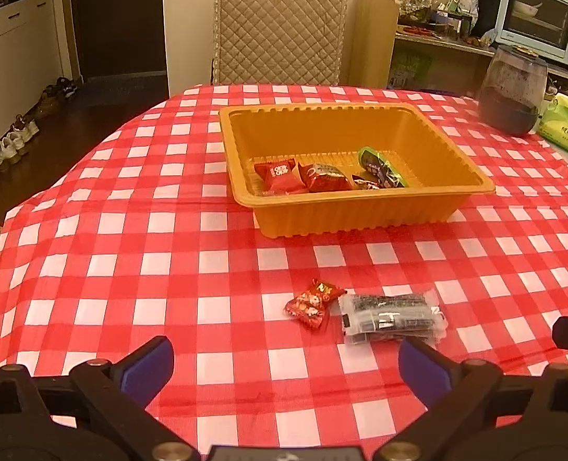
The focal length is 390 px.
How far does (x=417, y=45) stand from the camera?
1.415 metres

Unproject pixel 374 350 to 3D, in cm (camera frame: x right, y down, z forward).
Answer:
(7.2, 9.6, 29.6)

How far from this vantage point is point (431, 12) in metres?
1.167

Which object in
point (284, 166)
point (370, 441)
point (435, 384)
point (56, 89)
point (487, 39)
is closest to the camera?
point (435, 384)

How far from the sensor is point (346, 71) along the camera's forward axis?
148.7cm

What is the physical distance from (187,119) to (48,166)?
1767mm

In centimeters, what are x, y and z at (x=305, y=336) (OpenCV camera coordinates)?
(1.8, 8.5, 30.5)

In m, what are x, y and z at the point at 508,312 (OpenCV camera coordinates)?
(0.220, 0.078, 0.329)

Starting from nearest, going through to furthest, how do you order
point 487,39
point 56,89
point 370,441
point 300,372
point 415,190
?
1. point 370,441
2. point 300,372
3. point 415,190
4. point 487,39
5. point 56,89

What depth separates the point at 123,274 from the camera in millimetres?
344

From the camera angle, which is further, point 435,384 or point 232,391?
point 232,391

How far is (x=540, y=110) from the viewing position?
24.19 inches

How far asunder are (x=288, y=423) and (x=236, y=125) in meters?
0.359

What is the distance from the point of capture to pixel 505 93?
0.607 m

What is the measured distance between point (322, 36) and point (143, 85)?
6.749 feet

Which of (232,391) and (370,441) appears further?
(232,391)

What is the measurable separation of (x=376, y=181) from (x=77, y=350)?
1.251 ft

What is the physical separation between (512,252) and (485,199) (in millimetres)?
95

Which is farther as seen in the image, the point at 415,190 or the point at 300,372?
the point at 415,190

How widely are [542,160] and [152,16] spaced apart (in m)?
2.946

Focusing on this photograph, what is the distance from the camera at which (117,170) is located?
47.2 cm

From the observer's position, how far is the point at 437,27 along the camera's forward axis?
1160 millimetres

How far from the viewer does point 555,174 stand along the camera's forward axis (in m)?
0.548
